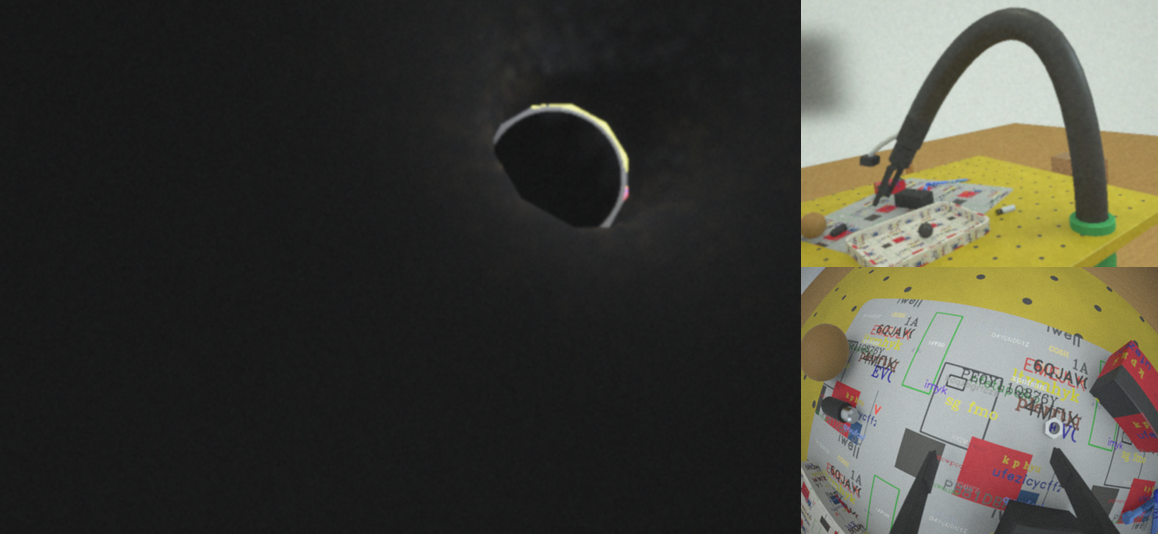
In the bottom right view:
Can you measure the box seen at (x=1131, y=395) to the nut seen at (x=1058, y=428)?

Roughly 5.7 centimetres in a straight line.

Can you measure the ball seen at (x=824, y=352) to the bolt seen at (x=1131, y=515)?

Roughly 29.8 centimetres in a straight line.

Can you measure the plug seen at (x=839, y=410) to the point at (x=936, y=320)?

Roughly 11.6 centimetres in a straight line.

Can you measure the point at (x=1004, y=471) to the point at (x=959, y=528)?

Roughly 5.8 centimetres in a straight line.

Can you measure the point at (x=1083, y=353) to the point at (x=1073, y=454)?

Roughly 8.4 centimetres in a straight line.

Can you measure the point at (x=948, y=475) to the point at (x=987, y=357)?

Roughly 9.2 centimetres in a straight line.

